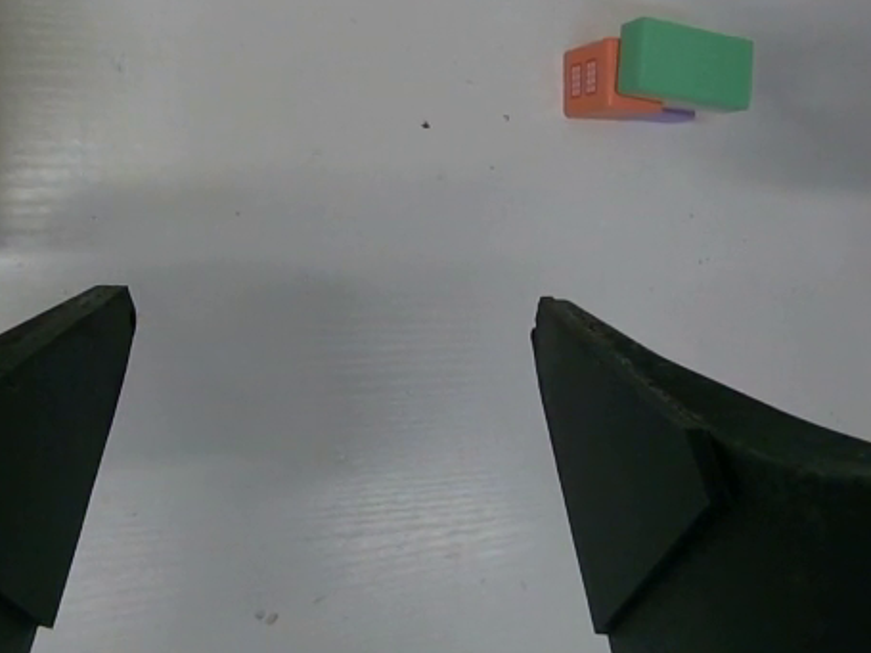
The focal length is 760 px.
> Where should a robot be, right or left of the orange block at column 590, row 67, to push it away from the side edge of the picture it's nearest? Return JSON.
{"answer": "right"}
> To move the orange block at column 590, row 67 toward the middle of the image, do I slide it left or right? Return JSON.
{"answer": "left"}
